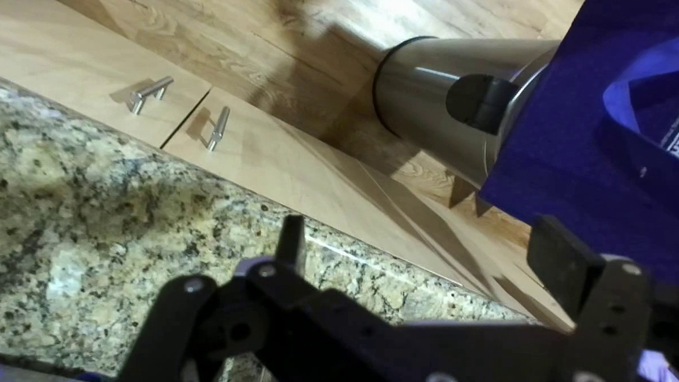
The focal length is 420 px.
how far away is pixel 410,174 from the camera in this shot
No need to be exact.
Approximately 132 cm.

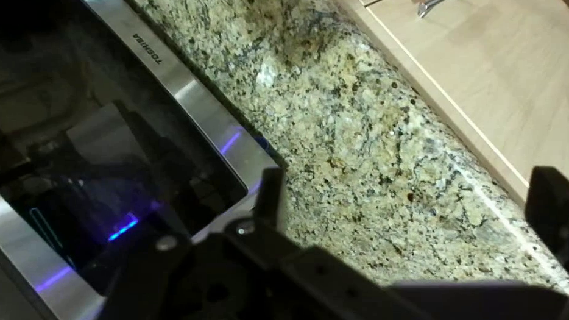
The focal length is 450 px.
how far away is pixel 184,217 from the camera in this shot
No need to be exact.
Approximately 47 cm.

